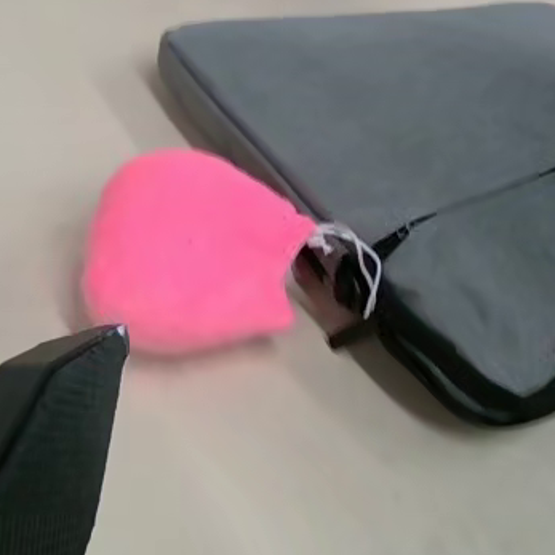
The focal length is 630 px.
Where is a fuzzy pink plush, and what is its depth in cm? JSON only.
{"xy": [192, 245], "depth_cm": 23.1}
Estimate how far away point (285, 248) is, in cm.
24.1
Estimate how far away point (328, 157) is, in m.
0.293
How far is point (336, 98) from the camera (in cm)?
33.4
